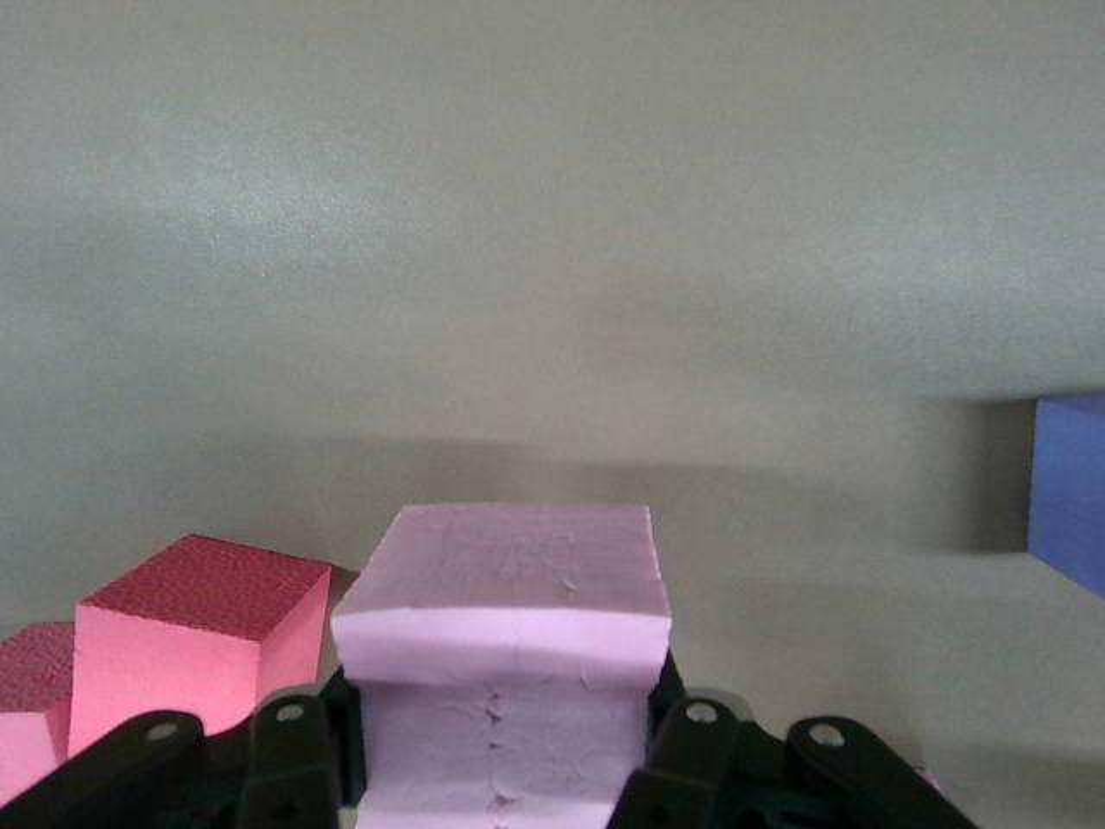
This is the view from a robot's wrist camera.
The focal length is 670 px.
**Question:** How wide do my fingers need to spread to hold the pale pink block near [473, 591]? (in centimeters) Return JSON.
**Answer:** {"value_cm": 6.1}

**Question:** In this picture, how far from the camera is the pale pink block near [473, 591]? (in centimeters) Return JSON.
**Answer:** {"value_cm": 12.7}

